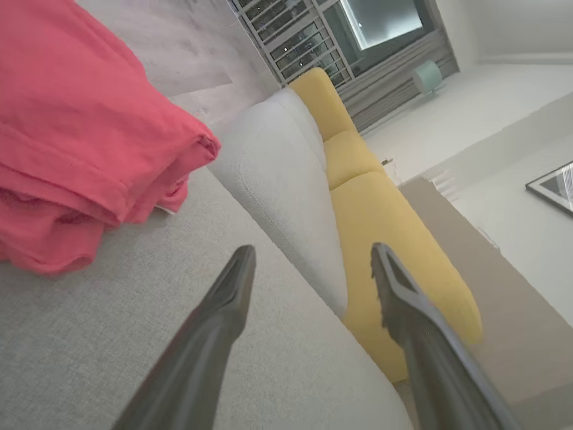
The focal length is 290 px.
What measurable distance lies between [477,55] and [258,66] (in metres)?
2.671

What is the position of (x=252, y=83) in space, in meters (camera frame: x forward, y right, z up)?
(3.031, -0.334, 1.332)

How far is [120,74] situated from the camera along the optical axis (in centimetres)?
22.0

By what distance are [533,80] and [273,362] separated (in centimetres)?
296.2

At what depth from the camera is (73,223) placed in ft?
0.602

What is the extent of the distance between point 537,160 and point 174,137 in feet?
7.872

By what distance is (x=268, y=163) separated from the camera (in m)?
0.802

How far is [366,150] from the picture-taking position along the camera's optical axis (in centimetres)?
215.6

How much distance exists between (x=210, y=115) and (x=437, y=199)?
1380mm

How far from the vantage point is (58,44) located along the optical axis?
7.51 inches

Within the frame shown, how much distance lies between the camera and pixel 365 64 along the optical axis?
12.304 feet

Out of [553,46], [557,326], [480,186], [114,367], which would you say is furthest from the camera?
[553,46]

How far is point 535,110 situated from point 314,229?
1.969 metres

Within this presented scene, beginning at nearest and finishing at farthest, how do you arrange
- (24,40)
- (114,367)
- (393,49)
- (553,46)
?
(24,40), (114,367), (553,46), (393,49)

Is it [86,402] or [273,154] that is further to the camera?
[273,154]

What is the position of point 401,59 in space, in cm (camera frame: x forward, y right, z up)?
(347.3, 140.1, 189.2)

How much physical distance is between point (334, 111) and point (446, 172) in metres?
1.311

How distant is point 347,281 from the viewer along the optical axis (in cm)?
101.5

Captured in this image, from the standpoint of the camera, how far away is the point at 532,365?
750 mm

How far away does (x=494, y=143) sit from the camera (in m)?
1.877

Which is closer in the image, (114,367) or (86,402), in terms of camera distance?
(86,402)

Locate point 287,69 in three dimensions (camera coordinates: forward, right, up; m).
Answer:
(3.808, 0.019, 1.864)

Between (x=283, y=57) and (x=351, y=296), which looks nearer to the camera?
(x=351, y=296)
